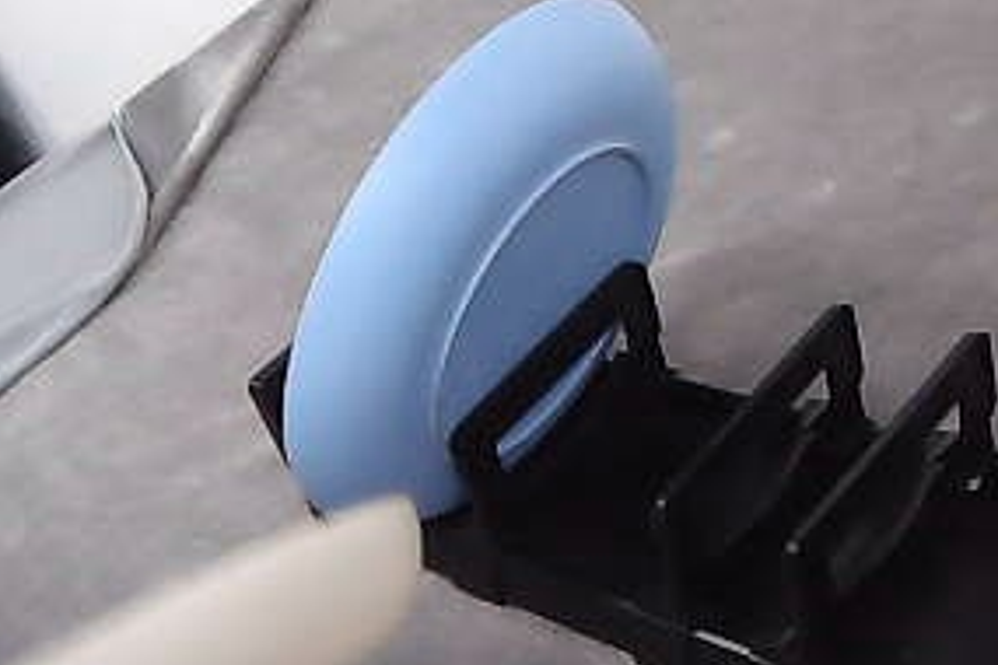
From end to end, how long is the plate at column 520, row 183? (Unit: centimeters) 18.3 cm
